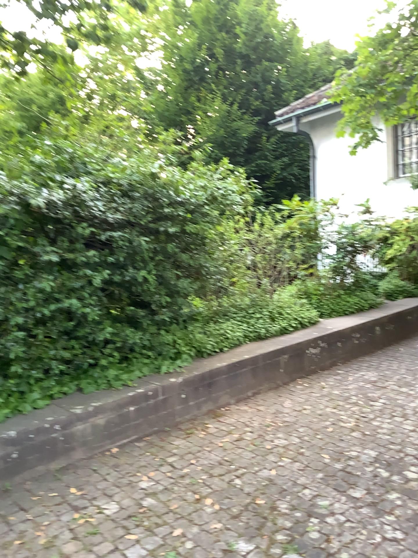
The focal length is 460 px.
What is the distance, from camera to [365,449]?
10.6ft

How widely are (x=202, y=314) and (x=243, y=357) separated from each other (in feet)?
1.85

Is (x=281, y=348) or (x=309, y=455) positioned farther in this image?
(x=281, y=348)

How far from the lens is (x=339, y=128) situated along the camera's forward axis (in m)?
4.55

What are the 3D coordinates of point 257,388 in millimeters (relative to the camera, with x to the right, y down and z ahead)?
(454, 1067, 4480)

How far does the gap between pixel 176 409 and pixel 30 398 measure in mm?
1137

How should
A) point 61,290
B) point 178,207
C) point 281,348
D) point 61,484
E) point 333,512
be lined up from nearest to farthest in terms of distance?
point 333,512 < point 61,484 < point 61,290 < point 178,207 < point 281,348

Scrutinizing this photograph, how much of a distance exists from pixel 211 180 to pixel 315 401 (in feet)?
7.13

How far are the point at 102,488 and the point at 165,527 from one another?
572 mm

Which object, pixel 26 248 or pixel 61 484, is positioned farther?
pixel 26 248

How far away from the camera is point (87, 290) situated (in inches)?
140

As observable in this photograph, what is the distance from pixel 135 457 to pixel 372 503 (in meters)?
1.54

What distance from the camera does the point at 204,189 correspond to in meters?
3.91

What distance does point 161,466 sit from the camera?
3.06 metres

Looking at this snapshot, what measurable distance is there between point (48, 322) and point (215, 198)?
1.72 m

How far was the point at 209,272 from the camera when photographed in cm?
432

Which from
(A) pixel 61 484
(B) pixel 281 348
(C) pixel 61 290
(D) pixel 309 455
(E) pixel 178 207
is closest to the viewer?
(A) pixel 61 484

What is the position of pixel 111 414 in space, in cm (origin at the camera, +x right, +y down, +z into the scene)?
(-72, 99, 336)

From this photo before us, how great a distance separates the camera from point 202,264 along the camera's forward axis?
13.7 feet

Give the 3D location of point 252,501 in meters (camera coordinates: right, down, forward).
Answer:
(0.24, 1.27, 2.63)

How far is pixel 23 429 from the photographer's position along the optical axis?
9.75 feet

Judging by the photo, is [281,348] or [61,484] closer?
[61,484]

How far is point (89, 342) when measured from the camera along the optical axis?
11.9 ft
